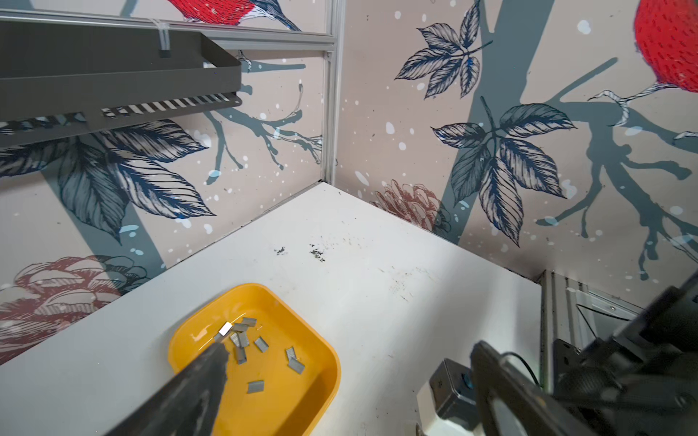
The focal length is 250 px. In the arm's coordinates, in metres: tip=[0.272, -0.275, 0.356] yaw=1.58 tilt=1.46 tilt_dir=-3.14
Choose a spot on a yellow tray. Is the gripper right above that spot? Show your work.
Yellow tray: at (284, 411)
Spot straight below the gripper: below the picture
Gap right in the picture ~ -0.065 m
Gap up in the picture ~ 0.104 m
Picture right, in the arm's axes = (cos(yaw), sin(yaw)) = (cos(1.58), sin(1.58)) = (-0.009, 1.000)
Picture up, in the arm's axes = (-sin(yaw), cos(yaw)) = (-1.000, -0.009)
Move = gap right * picture right + gap up * picture up = -0.065 * (-0.009, 1.000) + 0.104 * (-1.000, -0.009) = (-0.103, -0.066) m
Goal = tip + move = (0.272, -0.275) + (-0.103, -0.066) = (0.169, -0.341) m
Distance to move = sqrt((-0.103)**2 + (-0.066)**2) = 0.122 m
Lined up (within 0.02 m)? 0.122 >= 0.02, so no
